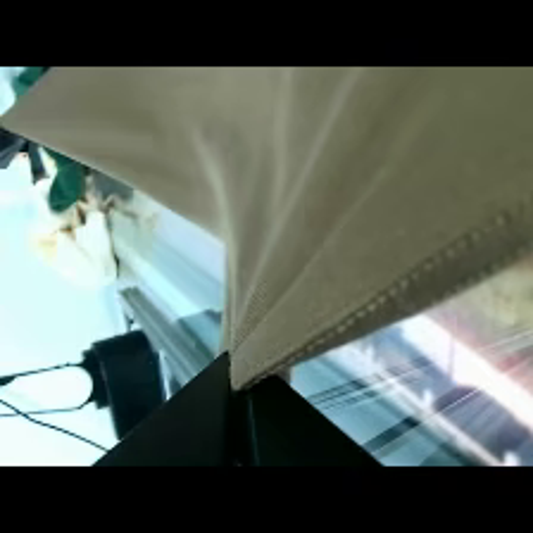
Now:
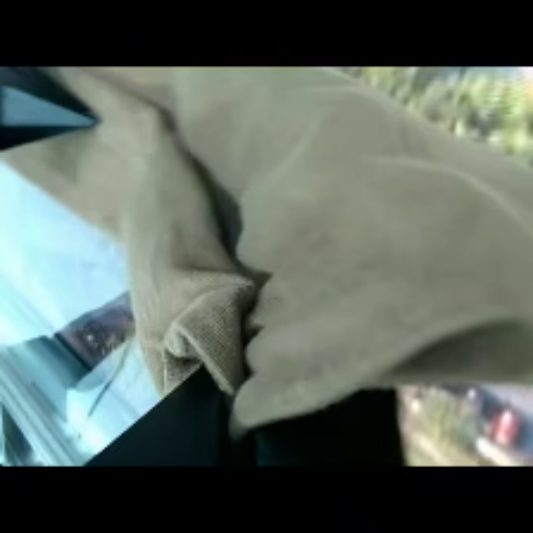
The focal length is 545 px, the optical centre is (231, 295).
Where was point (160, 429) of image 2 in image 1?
on the gripper
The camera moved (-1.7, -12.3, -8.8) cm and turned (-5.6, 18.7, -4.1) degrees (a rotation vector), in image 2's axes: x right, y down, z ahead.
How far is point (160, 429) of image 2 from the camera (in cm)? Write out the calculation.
Match in image 1: it moves with the camera, so can't triangulate
Depth by eye ≈ 13.8 cm
